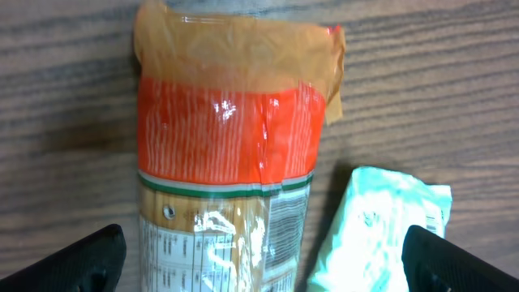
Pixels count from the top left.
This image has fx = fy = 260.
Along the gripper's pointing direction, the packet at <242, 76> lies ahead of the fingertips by 3.3 cm.
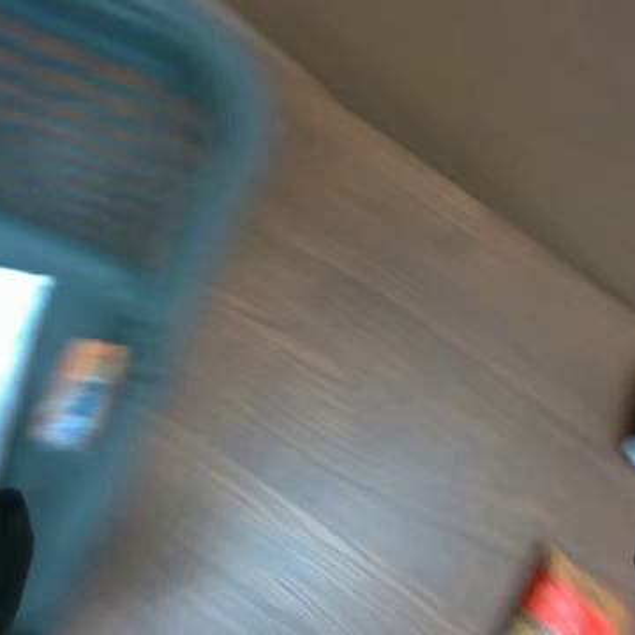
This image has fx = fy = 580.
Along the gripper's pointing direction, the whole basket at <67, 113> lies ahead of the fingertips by 26.0 cm.
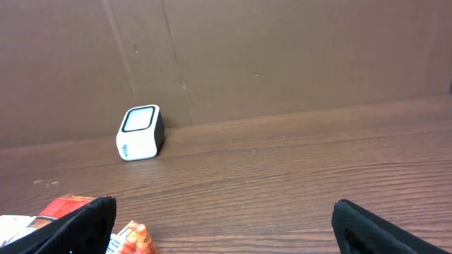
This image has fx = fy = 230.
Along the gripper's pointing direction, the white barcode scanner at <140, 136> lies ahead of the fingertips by 37.6 cm.
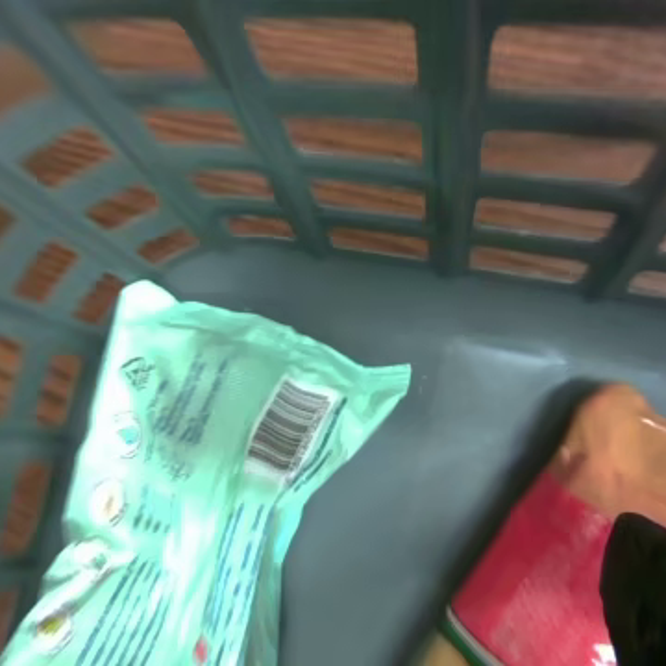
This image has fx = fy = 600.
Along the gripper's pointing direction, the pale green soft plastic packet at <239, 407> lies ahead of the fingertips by 5.8 cm.
